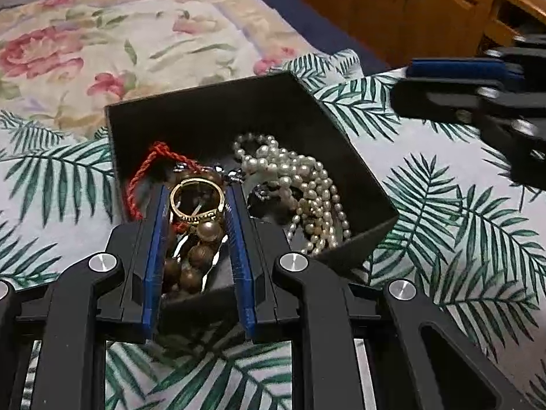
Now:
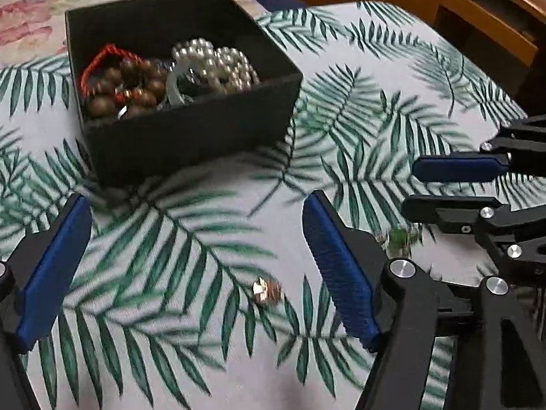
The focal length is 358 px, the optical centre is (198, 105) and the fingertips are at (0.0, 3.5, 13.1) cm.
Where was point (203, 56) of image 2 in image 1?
[276, 170]
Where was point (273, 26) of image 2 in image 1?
[341, 103]
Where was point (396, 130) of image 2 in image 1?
[471, 236]
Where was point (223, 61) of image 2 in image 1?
[299, 175]
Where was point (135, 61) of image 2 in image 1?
[190, 167]
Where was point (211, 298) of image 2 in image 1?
out of view
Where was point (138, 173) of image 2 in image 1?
[202, 319]
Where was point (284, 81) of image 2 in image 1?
[376, 229]
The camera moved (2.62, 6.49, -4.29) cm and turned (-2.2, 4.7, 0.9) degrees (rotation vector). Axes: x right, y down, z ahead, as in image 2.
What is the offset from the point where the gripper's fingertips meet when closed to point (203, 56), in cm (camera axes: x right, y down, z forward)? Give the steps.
Same point in image 1: (276, 170)
Lens distortion: small
Without the rotation = (276, 170) rotated by (2.2, -4.7, -0.9) degrees = (246, 154)
Disparity in y = 154 - 56 = 98 px
Pixels from centre = 154 - 105 = 49 px
Depth = (focal length * move down - pixels from centre * move ahead) / disparity = (358 * 6.49 - 49 * (-4.29)) / 98 = (2323.42 - (-210.21)) / 98 = 2533.63 / 98 = 25.9 cm
Right of the camera = (x - centre x) * depth / focal length = (203 - 198) * 25.9 / 358 = 0.4 cm
Down from the camera = (y - centre y) * depth / focal length = (56 - 105) * 25.9 / 358 = -3.5 cm
From the fingertips = (right, down, depth) - fingertips = (0.4, -3.5, 25.9) - (0.0, 3.5, 13.1) = (0.4, -7.0, 12.8) cm
If I closed now, would that point be between the fingertips? no
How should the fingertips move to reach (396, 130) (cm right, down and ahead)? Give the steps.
Same point in image 1: (471, 236)
Lens distortion: too large to triangulate
Depth by eye ~ 24.9 cm
Right of the camera ~ 15.5 cm
Down from the camera ~ 1.9 cm
From the fingertips = (right, down, depth) - fingertips = (15.5, 1.9, 24.9) - (0.0, 3.5, 13.1) = (15.5, -1.6, 11.8) cm
If I closed now, would that point be between the fingertips? no
